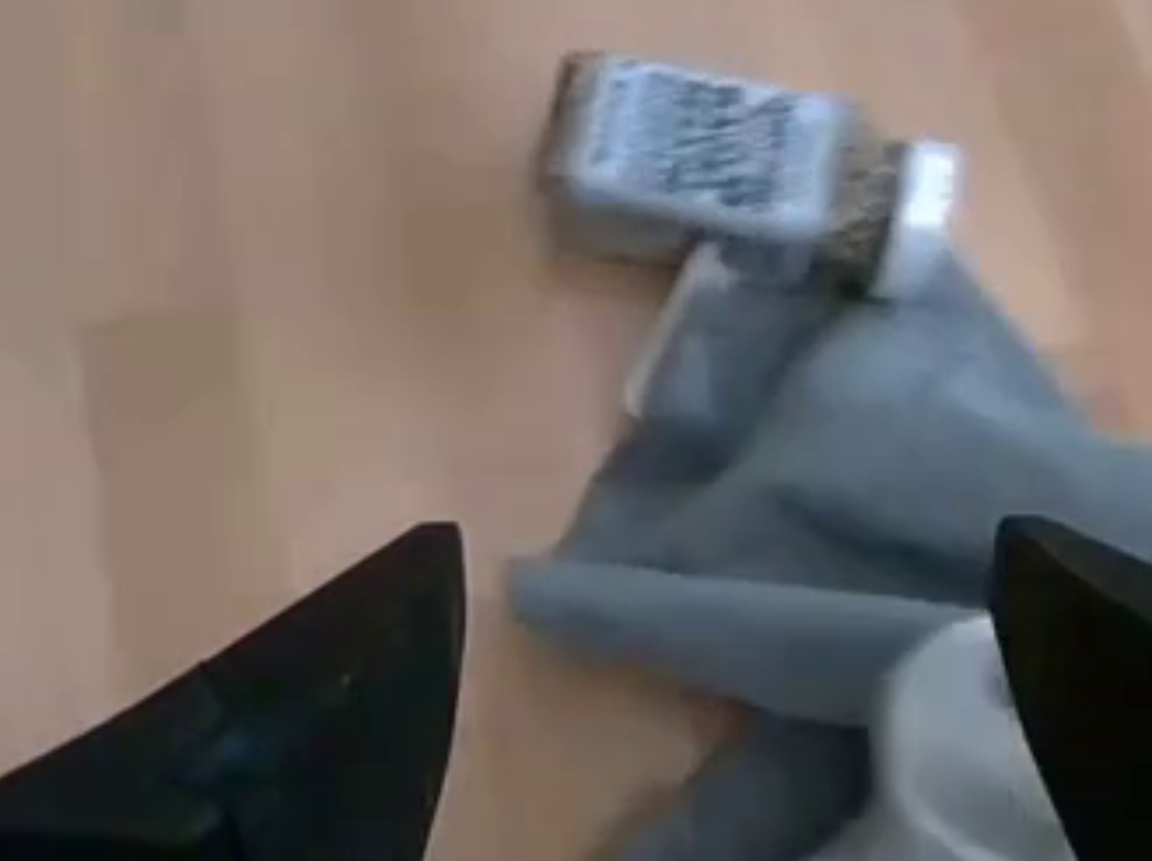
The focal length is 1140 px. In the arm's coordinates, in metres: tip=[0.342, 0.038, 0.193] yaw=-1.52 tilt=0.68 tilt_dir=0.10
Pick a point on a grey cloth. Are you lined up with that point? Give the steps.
Grey cloth: at (926, 442)
Going straight down, the gripper lands at: (684, 682)
Offset right in the image ≈ 0.053 m
Offset up in the image ≈ 0.048 m
Image right, in the arm's axes = (cos(yaw), sin(yaw)) = (cos(-1.52), sin(-1.52)) = (0.051, -0.999)
Image up, in the arm's axes = (-sin(yaw), cos(yaw)) = (0.999, 0.051)
Move = offset right * image right + offset up * image up = 0.053 * (0.051, -0.999) + 0.048 * (0.999, 0.051) = (0.051, -0.050) m
Goal = tip + move = (0.342, 0.038) + (0.051, -0.050) = (0.393, -0.012) m
Distance to move = sqrt(0.051^2 + (-0.050)^2) = 0.071 m
Lined up (within 0.02 m)? 0.071 >= 0.02, so no
